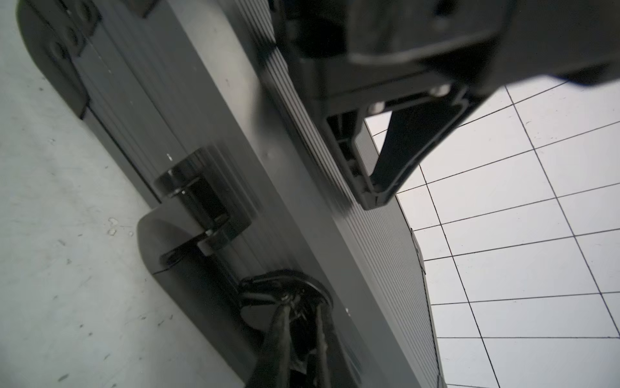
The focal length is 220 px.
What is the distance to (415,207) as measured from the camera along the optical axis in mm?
443

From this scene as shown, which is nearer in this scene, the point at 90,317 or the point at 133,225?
the point at 90,317

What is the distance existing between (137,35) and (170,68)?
0.015m

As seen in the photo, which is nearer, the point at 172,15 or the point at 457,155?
the point at 172,15

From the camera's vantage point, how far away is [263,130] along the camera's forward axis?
0.075 metres

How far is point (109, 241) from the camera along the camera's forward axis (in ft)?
0.359

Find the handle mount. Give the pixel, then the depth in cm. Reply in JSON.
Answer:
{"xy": [201, 199], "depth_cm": 8.1}

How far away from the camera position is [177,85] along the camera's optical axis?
0.073 metres

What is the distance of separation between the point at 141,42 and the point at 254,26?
3.9 centimetres

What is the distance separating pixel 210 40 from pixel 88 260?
0.108 metres

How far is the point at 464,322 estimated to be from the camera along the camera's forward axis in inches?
15.74

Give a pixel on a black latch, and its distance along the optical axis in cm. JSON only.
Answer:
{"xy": [284, 285], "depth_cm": 9.7}

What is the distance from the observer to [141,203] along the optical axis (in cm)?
12.5

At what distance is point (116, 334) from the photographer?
10.1 cm

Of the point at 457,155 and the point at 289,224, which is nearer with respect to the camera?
the point at 289,224

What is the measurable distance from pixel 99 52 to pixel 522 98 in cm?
54.4

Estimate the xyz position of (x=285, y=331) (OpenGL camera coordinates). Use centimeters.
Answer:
(-0.6, -4.6, -7.6)

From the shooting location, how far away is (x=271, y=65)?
8.9 centimetres

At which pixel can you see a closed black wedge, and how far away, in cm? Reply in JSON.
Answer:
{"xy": [378, 200], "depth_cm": 11.8}

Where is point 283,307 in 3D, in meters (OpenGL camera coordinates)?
(-0.008, -0.044, -0.089)
